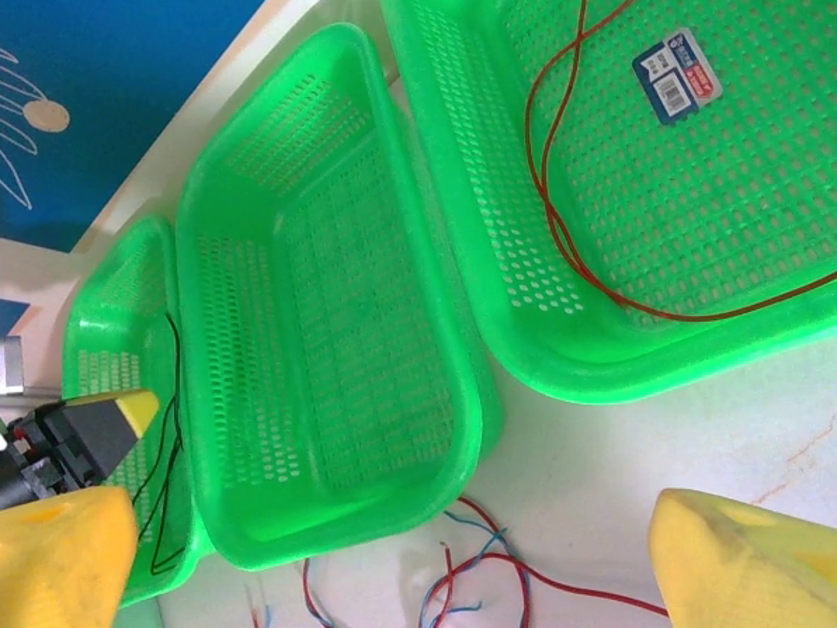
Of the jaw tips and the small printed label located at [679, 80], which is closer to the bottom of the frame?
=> the jaw tips
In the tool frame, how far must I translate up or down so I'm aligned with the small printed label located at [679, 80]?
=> up: 5.2 centimetres
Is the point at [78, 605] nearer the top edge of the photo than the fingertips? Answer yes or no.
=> no
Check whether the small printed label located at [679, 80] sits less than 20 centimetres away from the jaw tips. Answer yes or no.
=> no
